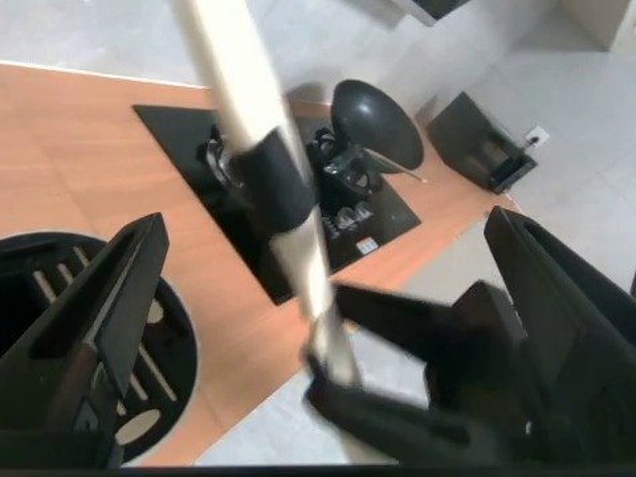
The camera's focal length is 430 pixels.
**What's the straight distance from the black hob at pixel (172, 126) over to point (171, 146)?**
Straight line: 5.9 cm.

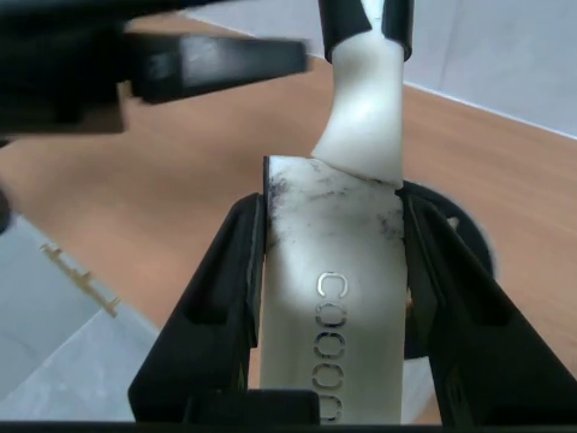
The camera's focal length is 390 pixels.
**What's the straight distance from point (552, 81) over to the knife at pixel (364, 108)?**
Straight line: 58.8 cm.

